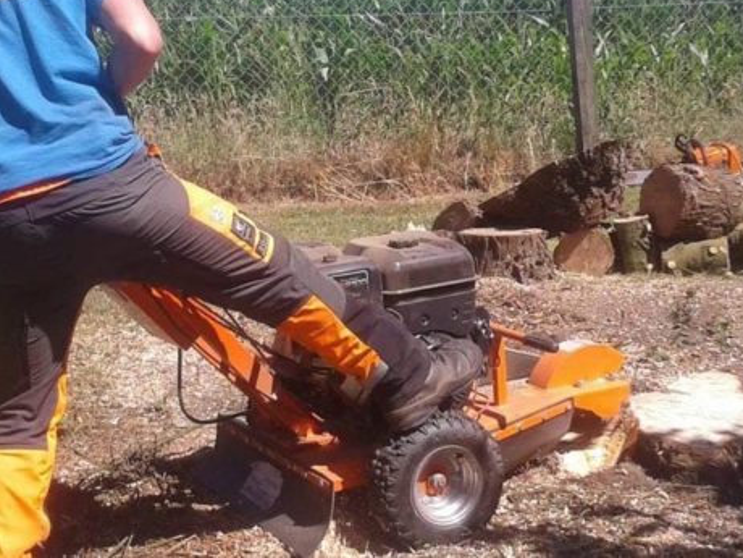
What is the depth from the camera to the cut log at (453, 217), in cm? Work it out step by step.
Opposite edges: (431, 226), (481, 211)
Actual span across the view: about 28.5 cm
Span in the image = sqrt((481 - 431)^2 + (226 - 211)^2) = 52 px
Focal length: about 1390 px
Distance from the camera = focal length * actual span / span in the image = 1390 * 28.5 / 52 = 761.8 cm
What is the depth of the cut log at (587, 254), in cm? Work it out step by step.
Opposite edges: (553, 252), (614, 252)
Actual span across the view: about 32.1 cm
Span in the image = 614 - 553 = 61 px
Distance from the camera = focal length * actual span / span in the image = 1390 * 32.1 / 61 = 731.5 cm
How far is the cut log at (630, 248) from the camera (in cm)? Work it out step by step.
Opposite edges: (630, 215), (630, 273)
Actual span across the view: about 30.4 cm
Span in the image = 273 - 215 = 58 px
Distance from the camera = focal length * actual span / span in the image = 1390 * 30.4 / 58 = 728.6 cm
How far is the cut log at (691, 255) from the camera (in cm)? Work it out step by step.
Opposite edges: (661, 261), (729, 255)
Actual span across the view: about 35.6 cm
Span in the image = sqrt((729 - 661)^2 + (261 - 255)^2) = 68 px
Distance from the camera = focal length * actual span / span in the image = 1390 * 35.6 / 68 = 727.7 cm
